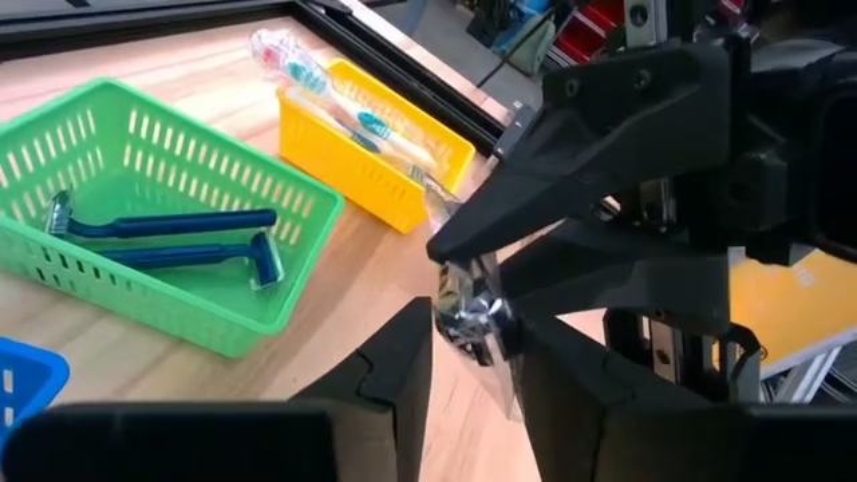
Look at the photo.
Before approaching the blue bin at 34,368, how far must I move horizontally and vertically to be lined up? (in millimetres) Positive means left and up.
(147, -35)

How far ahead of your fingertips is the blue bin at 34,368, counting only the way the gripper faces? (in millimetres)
27

